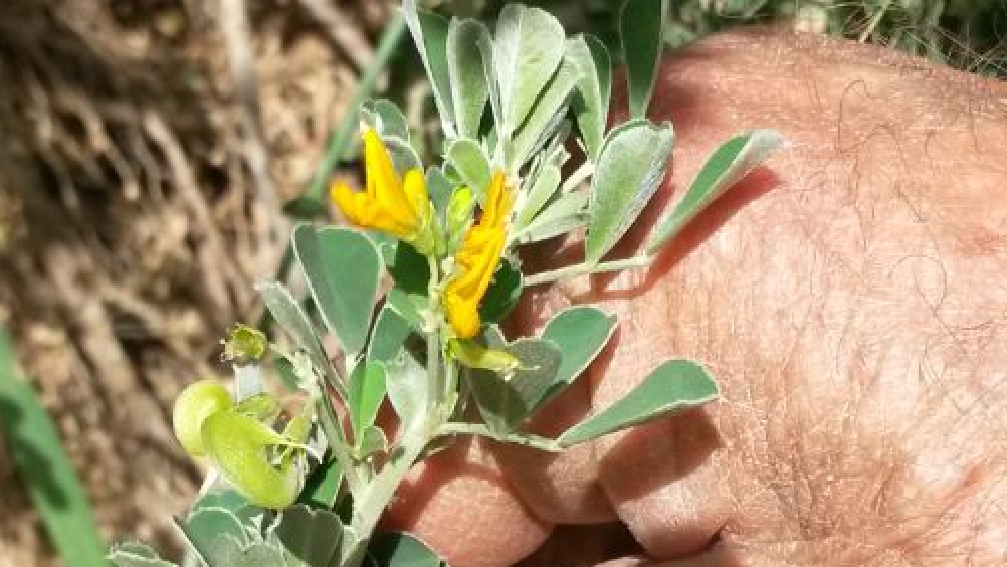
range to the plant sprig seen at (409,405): 334 millimeters
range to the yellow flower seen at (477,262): 311 millimeters
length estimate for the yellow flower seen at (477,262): 21 millimeters
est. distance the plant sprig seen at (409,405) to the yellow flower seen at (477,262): 30 millimeters
